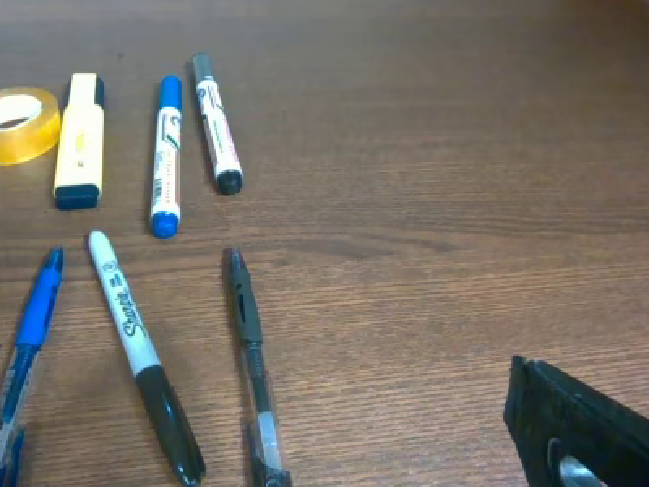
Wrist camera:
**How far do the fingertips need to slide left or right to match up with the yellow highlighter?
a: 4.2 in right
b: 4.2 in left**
b: 4.2 in left

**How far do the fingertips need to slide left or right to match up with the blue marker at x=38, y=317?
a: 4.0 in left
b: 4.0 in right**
a: 4.0 in left

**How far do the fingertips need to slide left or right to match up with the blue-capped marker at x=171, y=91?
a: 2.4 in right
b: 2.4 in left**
b: 2.4 in left

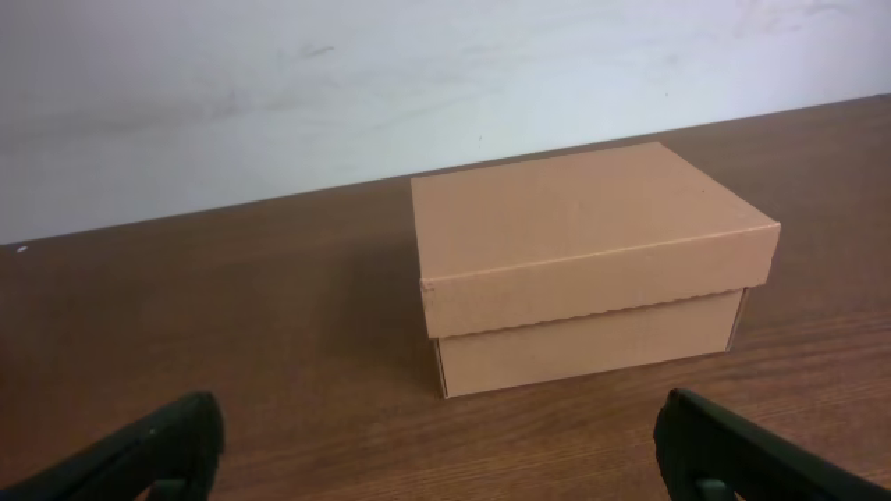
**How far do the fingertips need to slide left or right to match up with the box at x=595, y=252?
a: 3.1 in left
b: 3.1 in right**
b: 3.1 in right

